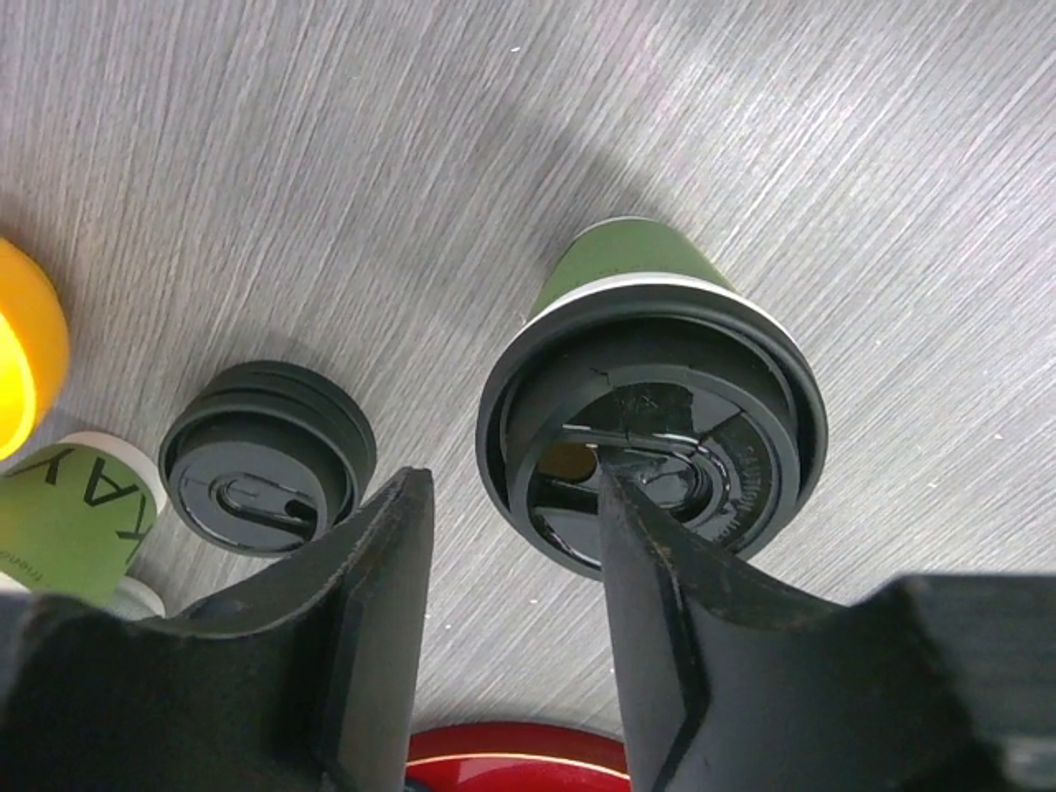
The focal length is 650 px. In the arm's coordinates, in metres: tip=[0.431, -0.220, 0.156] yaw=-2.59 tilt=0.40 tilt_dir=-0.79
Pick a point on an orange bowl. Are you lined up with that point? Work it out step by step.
Orange bowl: pixel (35, 337)
Going straight down, the gripper lands at: (517, 465)
Offset right in the picture ≈ -0.191 m
Offset up in the picture ≈ -0.008 m, ignoring height (the point only appears above the landing spot because of the viewpoint)
Picture right, in the arm's axes = (cos(yaw), sin(yaw)) = (cos(-2.59), sin(-2.59)) = (-0.852, -0.524)
Picture up, in the arm's axes = (-sin(yaw), cos(yaw)) = (0.524, -0.852)
Move = offset right · picture right + offset up · picture up = -0.191 · (-0.852, -0.524) + (-0.008) · (0.524, -0.852) = (0.159, 0.107) m
Target = tip + move = (0.431, -0.220) + (0.159, 0.107) = (0.590, -0.113) m
Length of the move = √(0.159² + 0.107²) = 0.192 m
Lined up (within 0.02 m)? 0.192 ≥ 0.02, so no
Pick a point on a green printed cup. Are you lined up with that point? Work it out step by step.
Green printed cup: pixel (83, 502)
Going straight down, the gripper lands at: (517, 465)
Offset right in the picture ≈ -0.203 m
Offset up in the picture ≈ -0.089 m
Picture right, in the arm's axes = (cos(yaw), sin(yaw)) = (cos(-2.59), sin(-2.59)) = (-0.852, -0.524)
Picture up, in the arm's axes = (-sin(yaw), cos(yaw)) = (0.524, -0.852)
Move = offset right · picture right + offset up · picture up = -0.203 · (-0.852, -0.524) + (-0.089) · (0.524, -0.852) = (0.126, 0.182) m
Target = tip + move = (0.431, -0.220) + (0.126, 0.182) = (0.557, -0.038) m
Length of the move = √(0.126² + 0.182²) = 0.221 m
Lined up (within 0.02 m)? 0.221 ≥ 0.02, so no
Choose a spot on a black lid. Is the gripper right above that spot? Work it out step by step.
Black lid: pixel (269, 457)
Going straight down, the gripper lands at: (517, 465)
Offset right in the picture ≈ -0.112 m
Offset up in the picture ≈ -0.062 m
Picture right, in the arm's axes = (cos(yaw), sin(yaw)) = (cos(-2.59), sin(-2.59)) = (-0.852, -0.524)
Picture up, in the arm's axes = (-sin(yaw), cos(yaw)) = (0.524, -0.852)
Move = offset right · picture right + offset up · picture up = -0.112 · (-0.852, -0.524) + (-0.062) · (0.524, -0.852) = (0.063, 0.112) m
Target = tip + move = (0.431, -0.220) + (0.063, 0.112) = (0.494, -0.108) m
Length of the move = √(0.063² + 0.112²) = 0.129 m
Lined up (within 0.02 m)? 0.129 ≥ 0.02, so no
